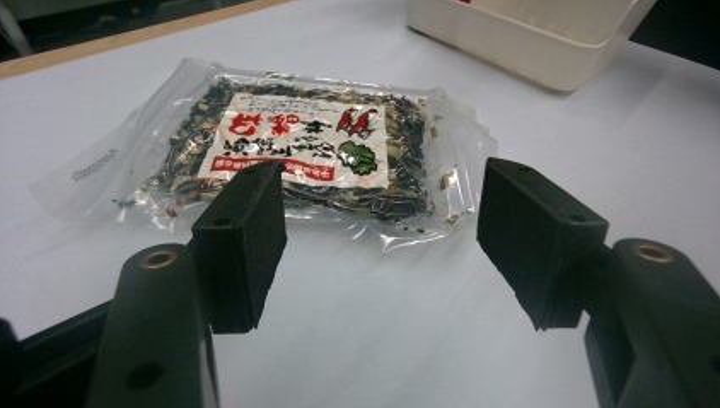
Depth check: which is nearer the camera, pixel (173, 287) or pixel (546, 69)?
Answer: Pixel (173, 287)
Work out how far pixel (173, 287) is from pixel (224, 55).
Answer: 0.350 m
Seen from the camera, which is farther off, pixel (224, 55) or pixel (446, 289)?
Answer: Pixel (224, 55)
